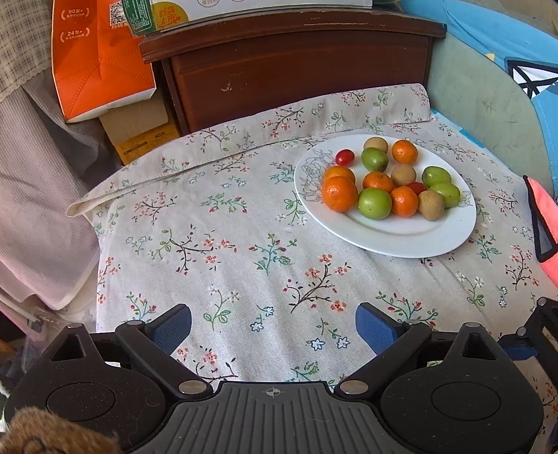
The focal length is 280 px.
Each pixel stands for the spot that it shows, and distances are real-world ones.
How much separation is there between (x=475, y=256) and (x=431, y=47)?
1.314 ft

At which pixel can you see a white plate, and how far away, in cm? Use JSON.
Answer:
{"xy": [402, 239], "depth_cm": 22.5}

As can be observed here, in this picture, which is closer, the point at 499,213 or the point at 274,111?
the point at 499,213

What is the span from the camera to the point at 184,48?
10.39 inches

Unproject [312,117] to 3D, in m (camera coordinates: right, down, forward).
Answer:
(0.047, -0.153, 0.364)

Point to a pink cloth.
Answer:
(550, 236)

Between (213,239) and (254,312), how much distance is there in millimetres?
87

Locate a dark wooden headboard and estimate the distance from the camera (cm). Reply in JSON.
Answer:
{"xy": [295, 70], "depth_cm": 34.4}

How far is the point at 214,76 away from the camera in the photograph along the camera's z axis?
0.315m

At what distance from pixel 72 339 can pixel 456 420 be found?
0.383ft

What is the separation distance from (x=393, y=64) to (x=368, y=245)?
35.1 cm

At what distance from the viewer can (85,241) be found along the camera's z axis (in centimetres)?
44.0

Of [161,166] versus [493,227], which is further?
[161,166]

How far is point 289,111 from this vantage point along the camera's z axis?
35.3 cm

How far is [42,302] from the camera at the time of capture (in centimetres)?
46.1

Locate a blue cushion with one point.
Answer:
(502, 40)

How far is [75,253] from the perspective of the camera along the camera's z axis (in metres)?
0.427

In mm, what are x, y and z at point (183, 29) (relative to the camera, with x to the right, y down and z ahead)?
(-113, -238, 254)

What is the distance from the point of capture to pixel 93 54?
30.0 centimetres

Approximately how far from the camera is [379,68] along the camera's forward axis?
0.377m

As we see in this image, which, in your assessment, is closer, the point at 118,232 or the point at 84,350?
the point at 84,350
